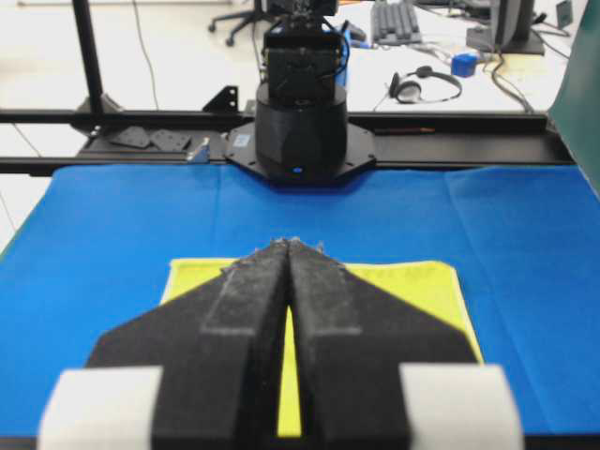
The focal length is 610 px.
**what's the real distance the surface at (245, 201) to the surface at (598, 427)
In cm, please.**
42

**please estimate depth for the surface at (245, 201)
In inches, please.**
28

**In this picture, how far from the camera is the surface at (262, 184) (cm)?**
74

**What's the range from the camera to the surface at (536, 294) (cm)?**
58

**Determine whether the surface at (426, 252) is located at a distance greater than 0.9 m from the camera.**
No.

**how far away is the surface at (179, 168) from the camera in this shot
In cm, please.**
78

